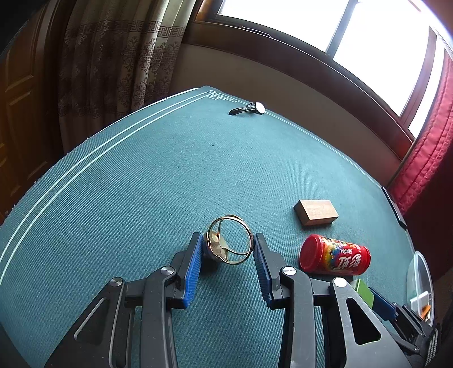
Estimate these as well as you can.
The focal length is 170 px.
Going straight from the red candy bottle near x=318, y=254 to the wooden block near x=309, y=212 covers 6 centimetres.
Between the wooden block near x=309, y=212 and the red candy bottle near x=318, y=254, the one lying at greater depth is the wooden block.
